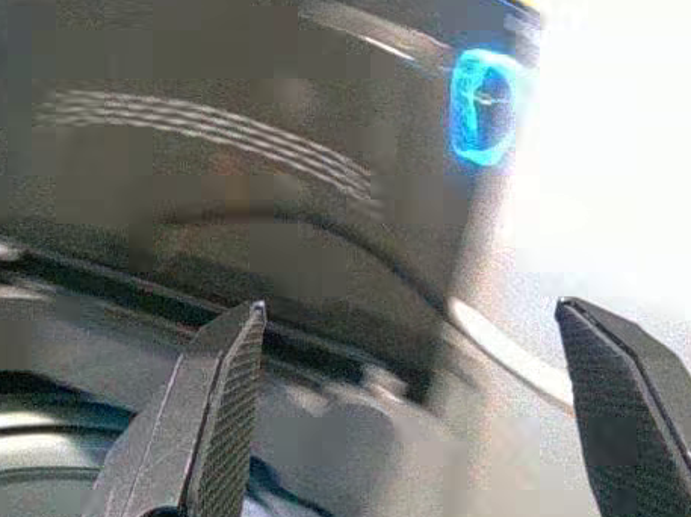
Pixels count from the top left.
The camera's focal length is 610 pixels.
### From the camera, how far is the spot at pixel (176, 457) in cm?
7.5

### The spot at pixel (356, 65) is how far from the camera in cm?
40.5

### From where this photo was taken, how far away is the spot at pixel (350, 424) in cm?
36.4

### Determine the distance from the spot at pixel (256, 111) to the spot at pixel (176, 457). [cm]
38.4

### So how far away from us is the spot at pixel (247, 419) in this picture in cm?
9.4

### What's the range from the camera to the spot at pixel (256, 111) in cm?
43.5

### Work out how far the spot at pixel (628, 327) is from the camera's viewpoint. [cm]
9.6

